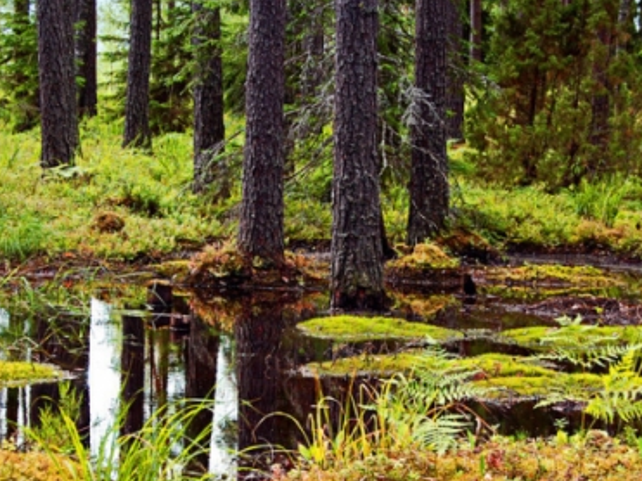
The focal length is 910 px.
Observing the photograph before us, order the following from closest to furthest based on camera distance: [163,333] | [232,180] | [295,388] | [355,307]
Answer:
[295,388] → [163,333] → [355,307] → [232,180]

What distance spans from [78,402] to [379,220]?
5.52m

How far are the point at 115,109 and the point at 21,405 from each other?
22.6 metres

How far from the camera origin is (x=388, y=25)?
14666 mm

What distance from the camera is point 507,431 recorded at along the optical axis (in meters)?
5.63

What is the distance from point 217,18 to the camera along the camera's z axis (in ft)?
55.3

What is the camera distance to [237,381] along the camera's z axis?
22.6ft

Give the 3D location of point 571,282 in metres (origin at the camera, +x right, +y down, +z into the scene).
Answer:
(3.42, 0.58, 12.47)

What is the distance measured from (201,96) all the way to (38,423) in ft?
39.9

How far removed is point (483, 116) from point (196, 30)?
5761mm

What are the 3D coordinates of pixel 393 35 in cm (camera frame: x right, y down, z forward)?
(114, -324, 1459)

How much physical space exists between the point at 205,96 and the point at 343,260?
7.70 metres

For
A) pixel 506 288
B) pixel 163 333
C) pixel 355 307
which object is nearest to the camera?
pixel 163 333

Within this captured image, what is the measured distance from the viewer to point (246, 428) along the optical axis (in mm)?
5694

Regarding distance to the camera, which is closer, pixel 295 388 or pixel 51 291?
pixel 295 388

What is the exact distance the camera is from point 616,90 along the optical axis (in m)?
17.4

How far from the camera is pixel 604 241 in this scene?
15.8m

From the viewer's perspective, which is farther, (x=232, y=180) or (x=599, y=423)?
(x=232, y=180)

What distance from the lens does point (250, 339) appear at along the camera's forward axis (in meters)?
8.52

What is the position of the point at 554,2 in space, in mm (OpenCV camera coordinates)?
(4427, -4502, 17611)

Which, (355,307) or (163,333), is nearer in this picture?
(163,333)

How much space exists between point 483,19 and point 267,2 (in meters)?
22.3

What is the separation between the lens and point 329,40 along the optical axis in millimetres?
18255
